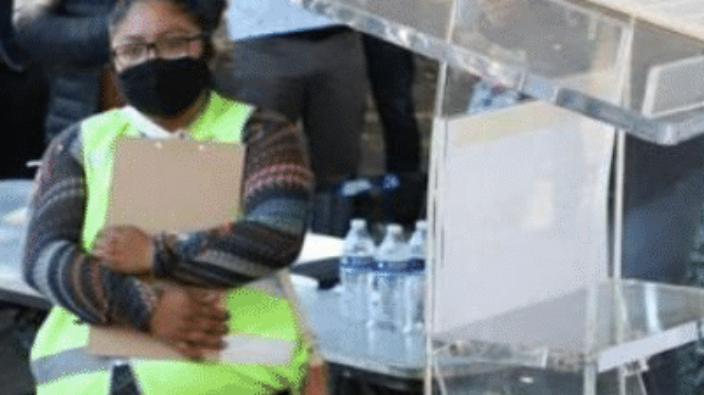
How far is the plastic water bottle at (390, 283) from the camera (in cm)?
628.5
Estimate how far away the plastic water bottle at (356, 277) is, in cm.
636.7
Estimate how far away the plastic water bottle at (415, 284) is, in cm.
627.7
